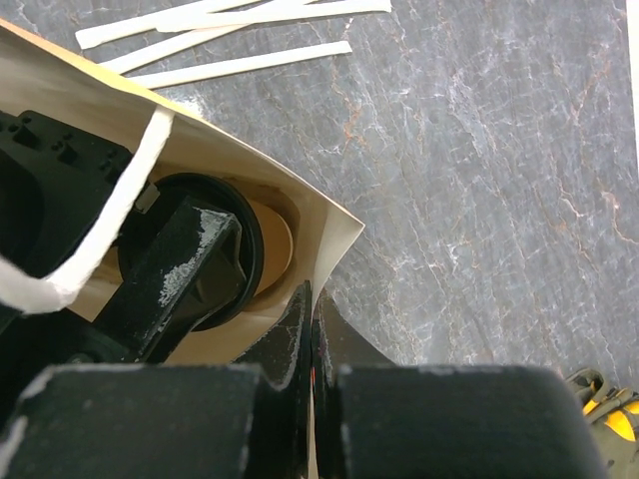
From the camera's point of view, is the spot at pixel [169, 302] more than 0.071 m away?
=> yep
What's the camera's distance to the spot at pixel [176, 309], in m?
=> About 0.122 m from the camera.
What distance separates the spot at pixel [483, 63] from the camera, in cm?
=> The spot at pixel [483, 63] sits about 44.6 cm away.
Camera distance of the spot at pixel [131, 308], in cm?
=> About 12.1 cm from the camera.
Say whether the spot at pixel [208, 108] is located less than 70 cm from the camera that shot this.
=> yep
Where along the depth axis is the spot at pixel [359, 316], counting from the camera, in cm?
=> Around 42.6 cm.
